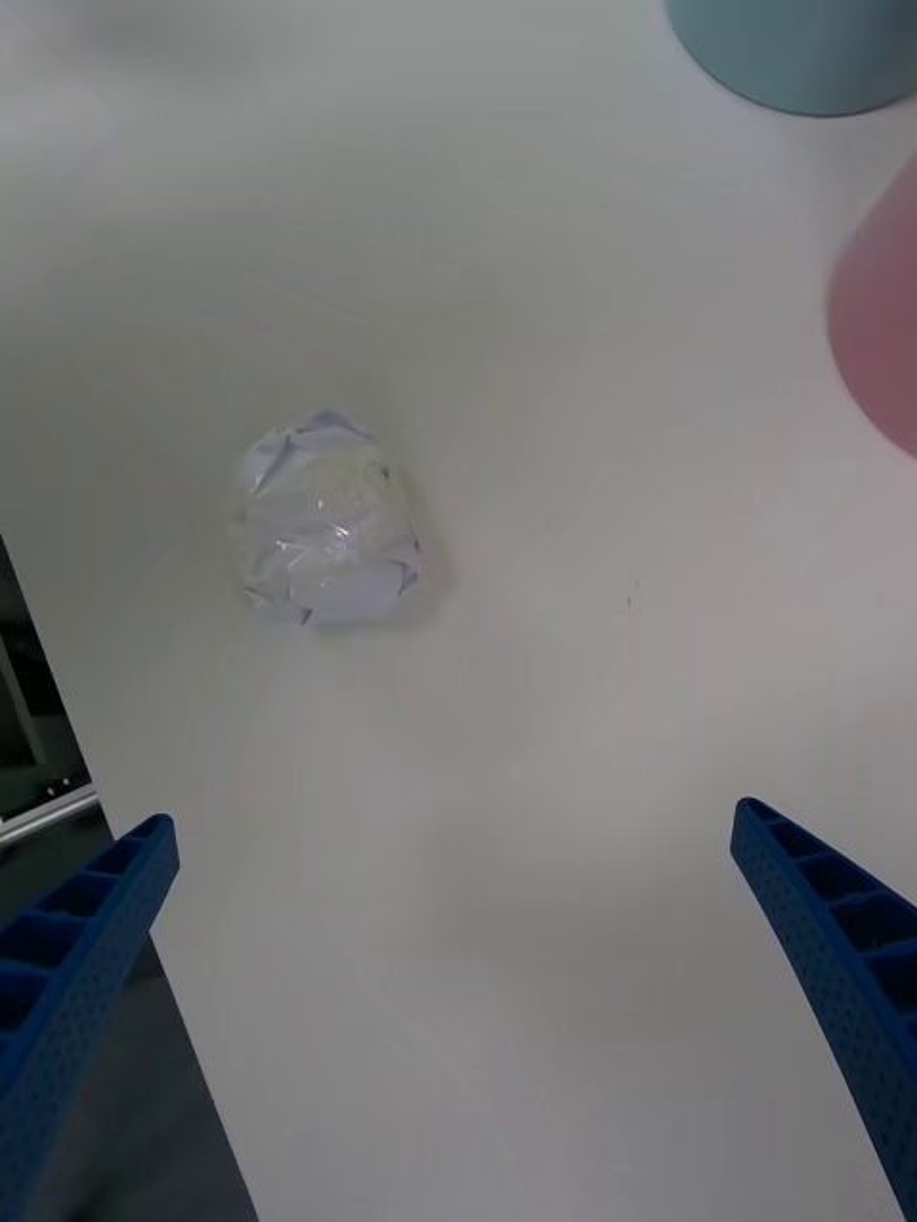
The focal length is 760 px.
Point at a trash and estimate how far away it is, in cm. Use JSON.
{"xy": [323, 520], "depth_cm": 25.6}
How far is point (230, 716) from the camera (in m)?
0.315
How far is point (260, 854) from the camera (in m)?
0.307
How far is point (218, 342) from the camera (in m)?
0.340
